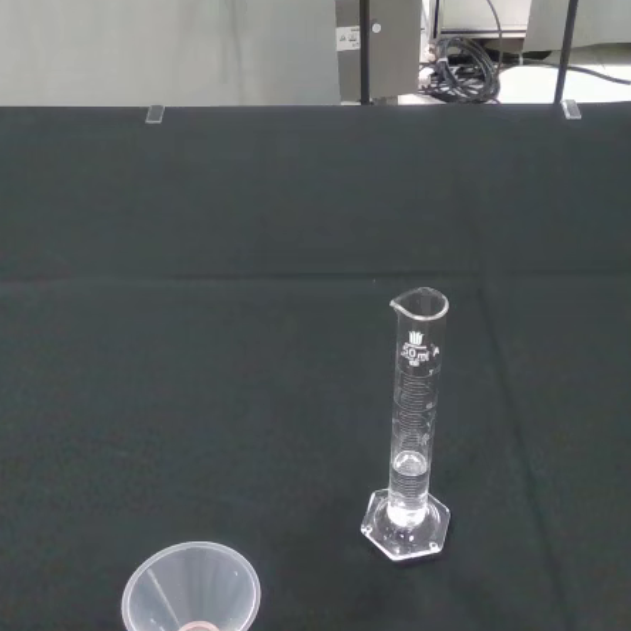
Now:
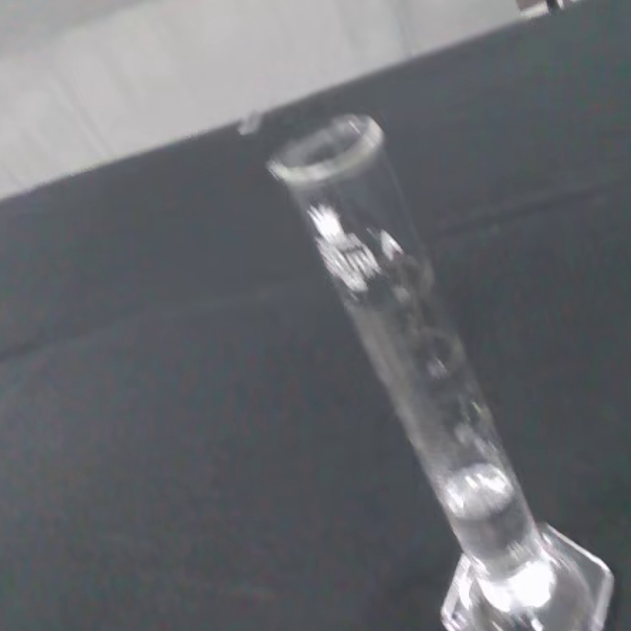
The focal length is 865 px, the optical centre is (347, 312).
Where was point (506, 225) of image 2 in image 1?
[381, 282]
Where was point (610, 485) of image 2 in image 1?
[447, 466]
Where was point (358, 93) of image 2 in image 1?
[255, 125]
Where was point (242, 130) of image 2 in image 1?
[147, 119]
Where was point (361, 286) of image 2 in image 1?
[416, 364]
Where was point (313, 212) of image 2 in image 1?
[412, 331]
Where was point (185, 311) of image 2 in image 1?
[131, 285]
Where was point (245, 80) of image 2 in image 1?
[70, 13]
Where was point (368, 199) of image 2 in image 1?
[437, 332]
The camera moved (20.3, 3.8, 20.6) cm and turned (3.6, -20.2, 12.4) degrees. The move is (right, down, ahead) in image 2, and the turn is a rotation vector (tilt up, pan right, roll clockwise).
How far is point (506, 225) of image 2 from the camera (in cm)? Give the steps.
Same point in image 1: (381, 282)
Lens distortion: small
Corrected for the turn = (381, 282) rotated by (-3.6, 20.2, -12.4) degrees = (700, 294)
Parallax in x = 700 - 506 = 194 px
Pixels from centre = 700 - 347 = 353 px
Depth = (focal length * move right - pixels from centre * move ahead) / parallax = (865 * 20.3 - 353 * 20.6) / 194 = (17559.5 - 7271.8) / 194 = 10287.7 / 194 = 53.0 cm
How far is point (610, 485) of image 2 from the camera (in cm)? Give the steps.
Same point in image 1: (447, 466)
Lens distortion: small
Corrected for the turn = (447, 466) rotated by (-3.6, 20.2, -12.4) degrees = (829, 480)
Parallax in x = 829 - 610 = 219 px
Pixels from centre = 829 - 347 = 482 px
Depth = (focal length * move right - pixels from centre * move ahead) / parallax = (865 * 20.3 - 482 * 20.6) / 219 = (17559.5 - 9929.2) / 219 = 7630.3 / 219 = 34.8 cm
